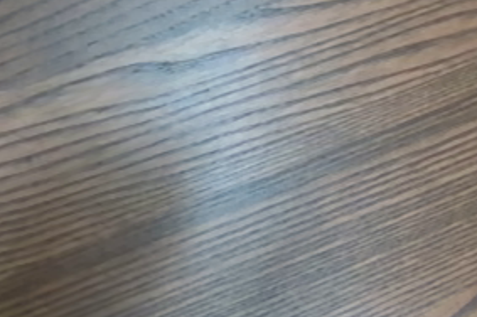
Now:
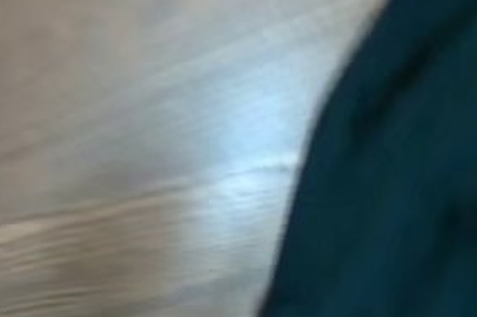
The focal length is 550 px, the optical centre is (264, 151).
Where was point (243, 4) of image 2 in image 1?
out of view
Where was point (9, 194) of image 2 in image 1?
out of view
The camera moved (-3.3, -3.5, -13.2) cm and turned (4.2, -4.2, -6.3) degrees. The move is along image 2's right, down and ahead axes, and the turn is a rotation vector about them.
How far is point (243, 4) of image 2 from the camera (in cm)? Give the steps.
Match in image 1: out of view, so can't triangulate
Depth ≈ 38.6 cm
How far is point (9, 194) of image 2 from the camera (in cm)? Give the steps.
Match in image 1: out of view, so can't triangulate
Depth ≈ 35.4 cm
